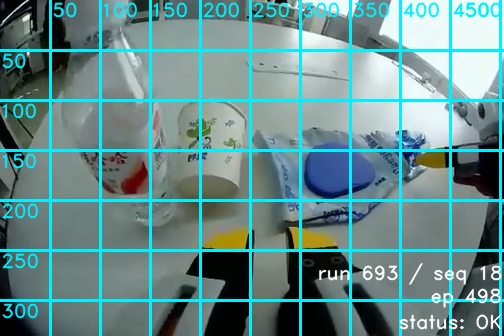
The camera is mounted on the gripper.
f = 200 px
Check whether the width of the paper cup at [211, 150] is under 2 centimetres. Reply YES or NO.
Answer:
NO
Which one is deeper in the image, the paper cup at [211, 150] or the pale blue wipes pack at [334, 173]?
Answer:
pale blue wipes pack
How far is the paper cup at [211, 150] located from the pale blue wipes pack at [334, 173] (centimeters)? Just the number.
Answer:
14.4
